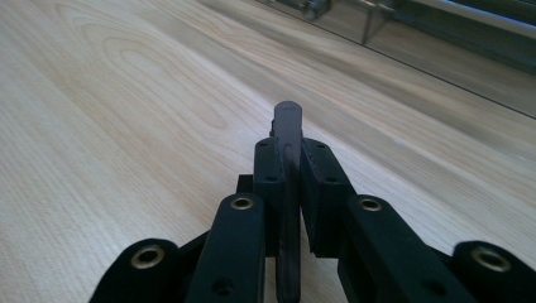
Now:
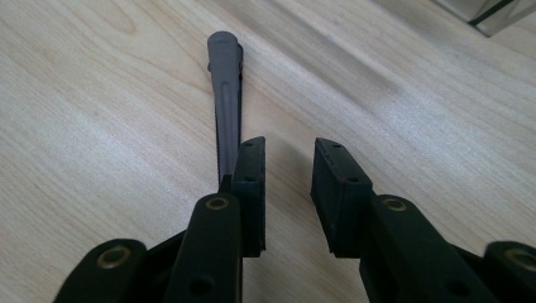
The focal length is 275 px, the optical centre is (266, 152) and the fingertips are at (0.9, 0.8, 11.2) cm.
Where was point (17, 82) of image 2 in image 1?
[114, 161]
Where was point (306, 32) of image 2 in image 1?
[376, 135]
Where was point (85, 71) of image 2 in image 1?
[176, 155]
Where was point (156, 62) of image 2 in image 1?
[241, 151]
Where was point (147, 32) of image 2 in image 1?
[236, 129]
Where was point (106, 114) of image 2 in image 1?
[188, 192]
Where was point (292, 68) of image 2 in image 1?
[367, 163]
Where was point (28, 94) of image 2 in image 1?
[120, 170]
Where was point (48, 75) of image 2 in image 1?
[143, 156]
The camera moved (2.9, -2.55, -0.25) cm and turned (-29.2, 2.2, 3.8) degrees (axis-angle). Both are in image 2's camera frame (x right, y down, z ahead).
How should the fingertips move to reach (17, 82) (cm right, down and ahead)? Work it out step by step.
In image 1: (114, 161)
Lens distortion: small
With the camera's turn undone = (114, 161) rotated by (29.2, -2.2, -3.8) degrees = (77, 21)
Disparity in y = 21 - 82 = -61 px
Pixels from centre = 21 - 152 = -131 px
Depth = (focal length * move down - pixels from centre * move ahead) / disparity = (275 * (-2.55) - (-131) * (-0.25)) / (-61) = (-701.25 - 32.75) / (-61) = -734 / (-61) = 12.0 cm
Right of the camera = (x - centre x) * depth / focal length = (17 - 266) * 12.0 / 275 = -10.9 cm
Down from the camera = (y - centre y) * depth / focal length = (82 - 152) * 12.0 / 275 = -3.1 cm
Offset = (right, down, depth) - fingertips = (-10.9, -3.1, 12.0) - (0.9, 0.8, 11.2) = (-11.8, -3.9, 0.8) cm
Would closing now pinch that exact spot? no
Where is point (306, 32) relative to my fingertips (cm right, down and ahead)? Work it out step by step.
In image 1: (376, 135)
Lens distortion: small
With the camera's turn undone = (376, 135) rotated by (29.2, -2.2, -3.8) degrees = (377, -32)
Disparity in x = 377 - 306 = 71 px
Pixels from centre = 377 - 266 = 111 px
Depth = (focal length * move right - pixels from centre * move ahead) / disparity = (275 * 2.9 - 111 * (-0.25)) / 71 = (797.5 - (-27.75)) / 71 = 825.25 / 71 = 11.6 cm
Right of the camera = (x - centre x) * depth / focal length = (306 - 266) * 11.6 / 275 = 1.7 cm
Down from the camera = (y - centre y) * depth / focal length = (32 - 152) * 11.6 / 275 = -5.1 cm
Offset = (right, down, depth) - fingertips = (1.7, -5.1, 11.6) - (0.9, 0.8, 11.2) = (0.8, -5.9, 0.4) cm
Would closing now pinch that exact spot? no
